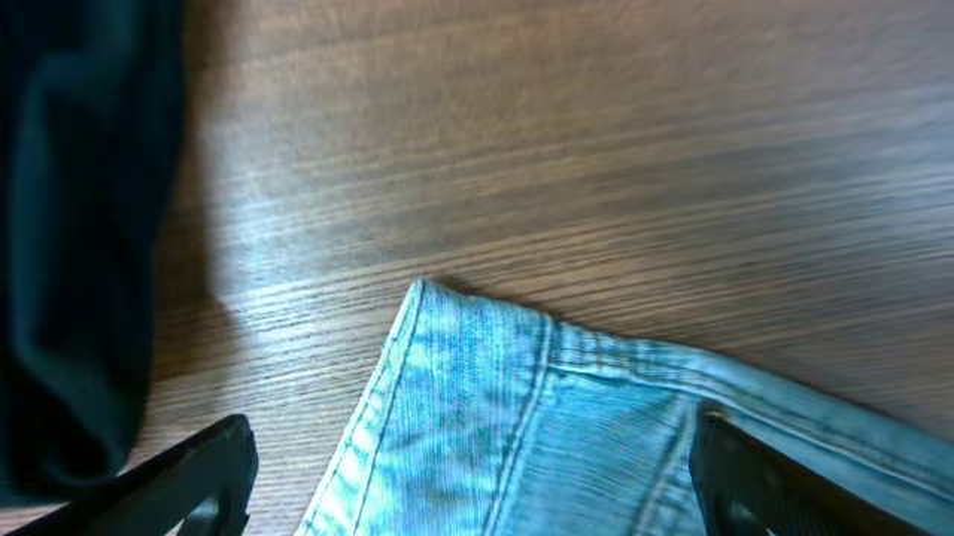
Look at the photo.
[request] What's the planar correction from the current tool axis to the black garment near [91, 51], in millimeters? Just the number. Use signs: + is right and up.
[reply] [-94, 69]
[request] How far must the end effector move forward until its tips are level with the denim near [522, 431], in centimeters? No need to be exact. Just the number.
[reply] 4
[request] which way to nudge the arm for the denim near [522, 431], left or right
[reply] right
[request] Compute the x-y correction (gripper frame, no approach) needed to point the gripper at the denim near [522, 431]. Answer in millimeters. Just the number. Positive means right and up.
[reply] [15, -38]
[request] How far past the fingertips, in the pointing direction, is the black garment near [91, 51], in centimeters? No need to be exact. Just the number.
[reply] 6
